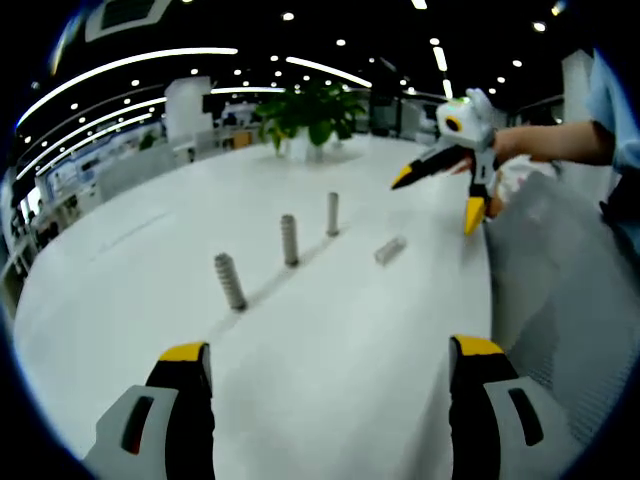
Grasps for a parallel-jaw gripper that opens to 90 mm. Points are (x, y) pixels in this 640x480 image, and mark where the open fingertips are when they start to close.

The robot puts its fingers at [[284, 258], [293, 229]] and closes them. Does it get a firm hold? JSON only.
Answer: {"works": true}

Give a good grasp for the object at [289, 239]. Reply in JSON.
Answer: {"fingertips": [[270, 246], [309, 238]]}

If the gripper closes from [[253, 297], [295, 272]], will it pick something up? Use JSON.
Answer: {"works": false, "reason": "misses"}

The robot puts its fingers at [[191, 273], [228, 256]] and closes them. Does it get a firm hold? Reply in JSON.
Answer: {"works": false, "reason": "misses"}

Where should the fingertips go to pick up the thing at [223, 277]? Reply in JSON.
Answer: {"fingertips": [[209, 296], [251, 274]]}

